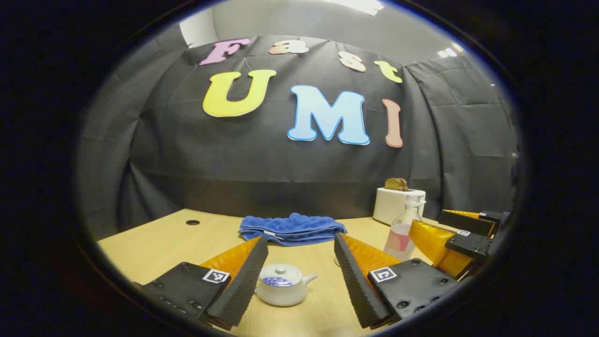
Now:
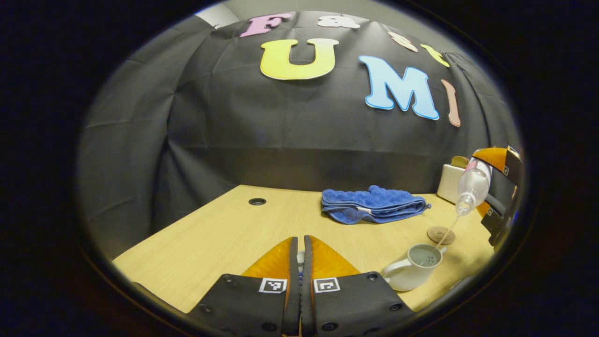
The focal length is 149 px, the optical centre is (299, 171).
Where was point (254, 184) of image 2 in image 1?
[196, 209]
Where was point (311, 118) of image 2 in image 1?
[238, 152]
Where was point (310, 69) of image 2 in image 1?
[241, 106]
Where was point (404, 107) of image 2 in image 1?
[328, 137]
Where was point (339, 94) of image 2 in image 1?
[267, 128]
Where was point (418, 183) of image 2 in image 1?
[350, 208]
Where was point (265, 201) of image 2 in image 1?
[198, 222]
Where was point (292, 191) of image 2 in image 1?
[224, 216]
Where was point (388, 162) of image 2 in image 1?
[310, 190]
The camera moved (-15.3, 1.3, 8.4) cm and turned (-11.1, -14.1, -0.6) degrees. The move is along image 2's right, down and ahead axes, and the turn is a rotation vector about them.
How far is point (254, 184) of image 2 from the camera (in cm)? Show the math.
In image 1: (196, 209)
Lens distortion: too large to triangulate
Depth by eye: about 62.2 cm
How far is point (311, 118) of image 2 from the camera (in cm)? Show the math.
In image 1: (238, 152)
Lens distortion: too large to triangulate
Depth by eye: about 51.4 cm
